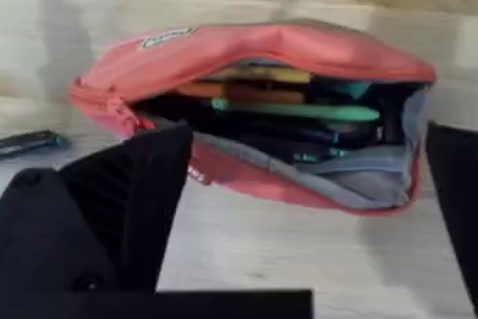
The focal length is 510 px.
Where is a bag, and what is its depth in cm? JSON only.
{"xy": [329, 156], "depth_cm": 34.4}
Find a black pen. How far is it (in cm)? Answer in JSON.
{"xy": [6, 147], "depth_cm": 38.8}
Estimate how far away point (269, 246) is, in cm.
39.2
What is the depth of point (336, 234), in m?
0.39
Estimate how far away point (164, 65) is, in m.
0.29
